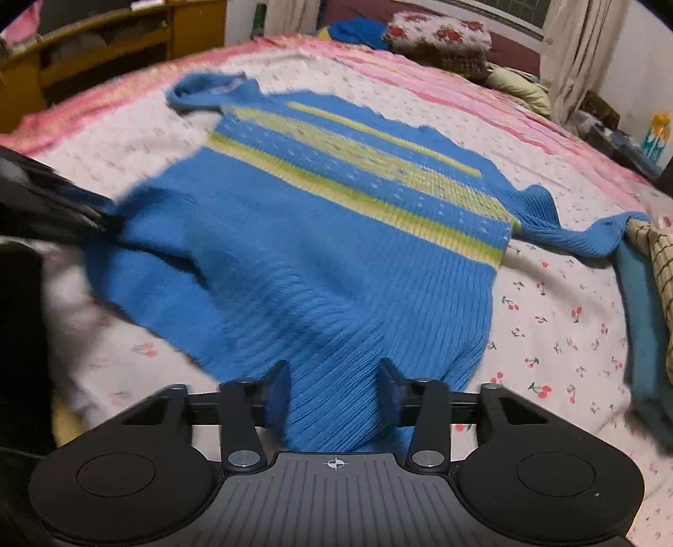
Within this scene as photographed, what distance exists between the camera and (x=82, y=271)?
0.657ft

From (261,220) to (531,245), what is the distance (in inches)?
10.41

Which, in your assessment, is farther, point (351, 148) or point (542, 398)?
point (351, 148)

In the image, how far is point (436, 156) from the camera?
36.0 cm

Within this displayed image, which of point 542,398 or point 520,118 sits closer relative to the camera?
point 542,398

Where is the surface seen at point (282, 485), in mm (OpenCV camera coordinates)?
(-10, 36, 49)

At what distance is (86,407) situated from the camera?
0.502ft

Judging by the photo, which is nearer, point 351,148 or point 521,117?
point 351,148

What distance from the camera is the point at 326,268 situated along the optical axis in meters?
0.191

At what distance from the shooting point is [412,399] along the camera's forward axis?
0.292ft

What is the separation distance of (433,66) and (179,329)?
6.031 feet

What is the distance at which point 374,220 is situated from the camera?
26.6 cm

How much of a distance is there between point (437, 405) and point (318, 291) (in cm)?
11.2

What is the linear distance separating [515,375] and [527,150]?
21.70 inches

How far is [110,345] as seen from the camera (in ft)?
0.569

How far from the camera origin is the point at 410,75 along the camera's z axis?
2.380 feet

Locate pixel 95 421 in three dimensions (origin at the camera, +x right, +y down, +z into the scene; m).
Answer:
(-0.162, 0.088, 0.150)
